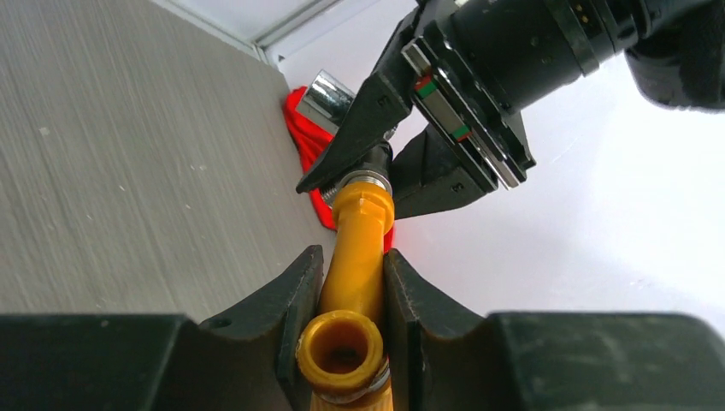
How far apart, point to point, are the point at (106, 100) and the point at (592, 206) (m)? 0.740 metres
How much distance separates the camera from the point at (592, 206) (m)? 0.661 metres
The point at (466, 154) and the point at (520, 266): distance (m)? 0.620 metres
distance the point at (155, 116) and the point at (246, 39)
I need it in m. 0.455 metres
Find out if the point at (246, 39) is farther than 1 metre from the camera
Answer yes or no. no
